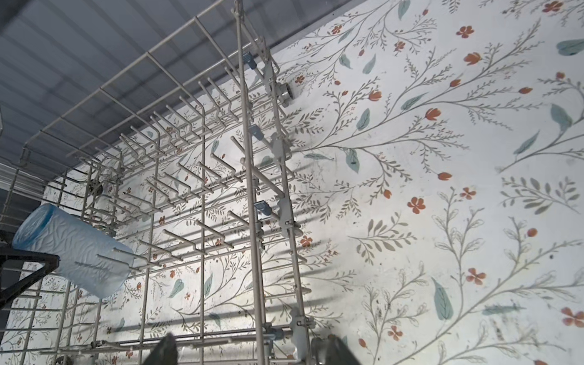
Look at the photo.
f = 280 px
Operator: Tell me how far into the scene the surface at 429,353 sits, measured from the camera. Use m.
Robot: It's about 0.271 m away.
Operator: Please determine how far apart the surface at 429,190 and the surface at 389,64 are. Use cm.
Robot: It comes to 17.7 cm.
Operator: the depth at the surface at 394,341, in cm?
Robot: I'd estimate 28.3 cm.
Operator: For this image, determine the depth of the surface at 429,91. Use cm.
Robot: 36.7 cm or so.
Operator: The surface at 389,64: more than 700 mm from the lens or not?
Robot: No.
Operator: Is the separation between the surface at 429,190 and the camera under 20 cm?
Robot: No.
